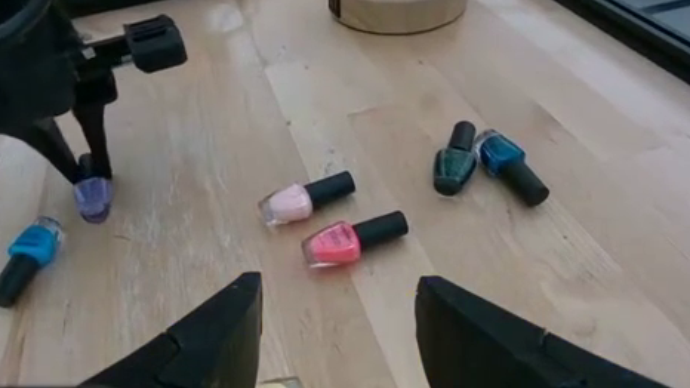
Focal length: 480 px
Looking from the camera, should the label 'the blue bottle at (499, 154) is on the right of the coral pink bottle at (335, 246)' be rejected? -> no
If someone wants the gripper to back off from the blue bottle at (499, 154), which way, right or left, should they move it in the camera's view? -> left
